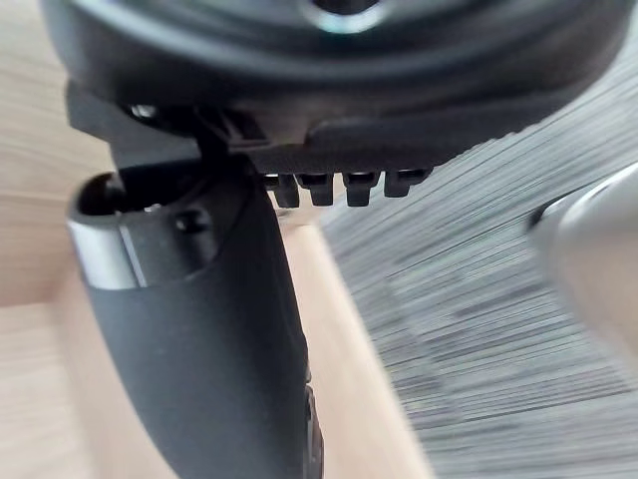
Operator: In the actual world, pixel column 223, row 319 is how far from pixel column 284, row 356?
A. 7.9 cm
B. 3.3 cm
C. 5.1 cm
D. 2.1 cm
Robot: D.
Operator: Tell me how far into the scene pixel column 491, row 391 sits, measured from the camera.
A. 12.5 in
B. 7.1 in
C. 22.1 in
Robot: C.
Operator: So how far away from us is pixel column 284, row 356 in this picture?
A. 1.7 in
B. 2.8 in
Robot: B.
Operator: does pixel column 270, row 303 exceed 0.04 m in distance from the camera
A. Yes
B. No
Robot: A.
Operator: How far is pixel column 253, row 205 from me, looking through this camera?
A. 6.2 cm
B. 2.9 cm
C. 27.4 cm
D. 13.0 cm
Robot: A.
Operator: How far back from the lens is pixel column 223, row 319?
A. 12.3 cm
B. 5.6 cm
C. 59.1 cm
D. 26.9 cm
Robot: B.
